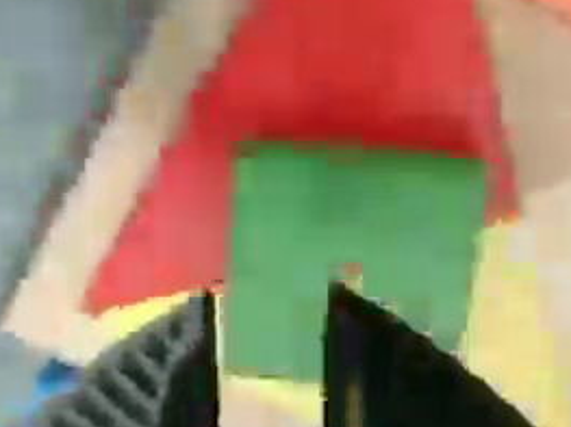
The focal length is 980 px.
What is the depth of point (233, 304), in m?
0.143
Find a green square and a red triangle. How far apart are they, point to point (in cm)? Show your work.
Green square: at (359, 230), depth ≈ 14.0 cm
Red triangle: at (363, 33), depth ≈ 13.9 cm
Offset in the image plane ≈ 2.8 cm
Depth offset = 14.0 - 13.9 = 0.1 cm
Distance = √(offset in the image plane² + depth offset²) = √(2.8² + 0.1²) = 2.8 cm
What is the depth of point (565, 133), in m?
0.147
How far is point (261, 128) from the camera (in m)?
0.144
